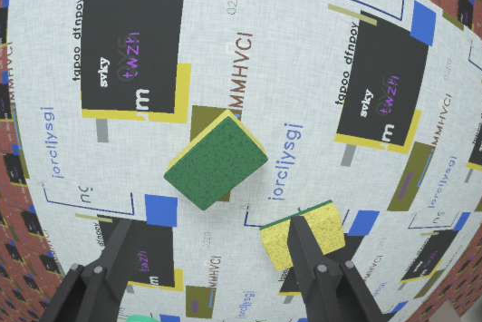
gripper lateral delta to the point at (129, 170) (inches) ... 4.3 to the left
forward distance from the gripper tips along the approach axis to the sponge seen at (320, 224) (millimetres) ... 113
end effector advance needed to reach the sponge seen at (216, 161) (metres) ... 0.110
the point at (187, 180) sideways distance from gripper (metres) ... 0.031 to the left
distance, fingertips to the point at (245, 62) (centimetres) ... 17.6
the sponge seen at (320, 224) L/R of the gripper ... right
